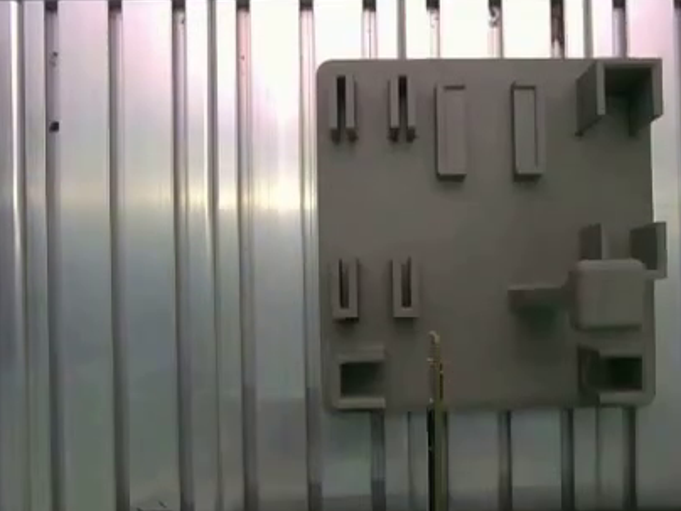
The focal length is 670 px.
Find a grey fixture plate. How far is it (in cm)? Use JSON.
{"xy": [484, 184], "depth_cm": 41.2}
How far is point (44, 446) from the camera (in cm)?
41.1
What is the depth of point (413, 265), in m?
0.391
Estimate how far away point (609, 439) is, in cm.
41.9
